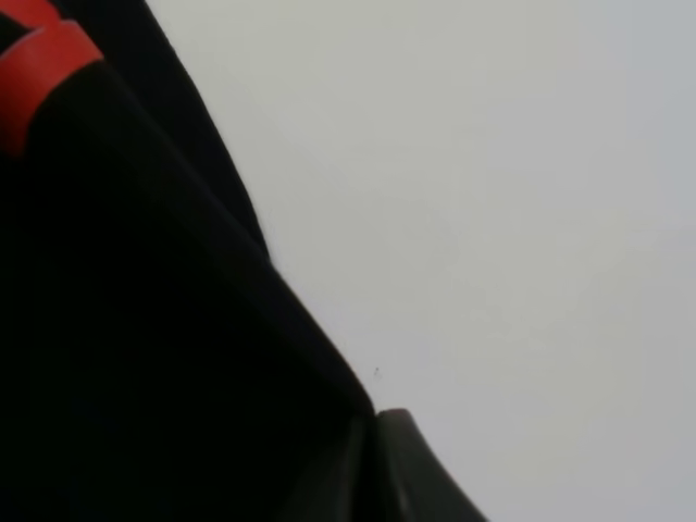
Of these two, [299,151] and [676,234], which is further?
[676,234]

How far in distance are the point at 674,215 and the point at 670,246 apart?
0.011 metres

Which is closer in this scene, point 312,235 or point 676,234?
point 312,235

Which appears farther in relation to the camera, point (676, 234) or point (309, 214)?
point (676, 234)

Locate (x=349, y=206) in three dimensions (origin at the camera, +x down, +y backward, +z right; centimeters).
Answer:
(-1.6, -18.4, 0.0)

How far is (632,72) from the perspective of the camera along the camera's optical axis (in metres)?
0.223

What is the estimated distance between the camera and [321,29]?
184mm

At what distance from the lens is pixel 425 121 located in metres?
0.196

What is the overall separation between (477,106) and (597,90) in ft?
0.150

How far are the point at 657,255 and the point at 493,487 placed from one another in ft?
0.317

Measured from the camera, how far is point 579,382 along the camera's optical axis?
213 mm

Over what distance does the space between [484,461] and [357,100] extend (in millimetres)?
112

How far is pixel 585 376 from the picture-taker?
8.42 inches

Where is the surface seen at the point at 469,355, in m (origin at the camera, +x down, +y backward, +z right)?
(0.028, -0.197, 0.035)

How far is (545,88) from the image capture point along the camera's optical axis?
0.209 m

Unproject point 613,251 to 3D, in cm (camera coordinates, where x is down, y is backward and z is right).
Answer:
(-0.4, -21.9, 8.6)

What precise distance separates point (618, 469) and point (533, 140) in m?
0.110

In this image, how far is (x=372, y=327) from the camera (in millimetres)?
184

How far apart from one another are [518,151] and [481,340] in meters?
0.060

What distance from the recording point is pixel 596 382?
0.707 ft

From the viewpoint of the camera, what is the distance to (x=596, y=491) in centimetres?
21.4
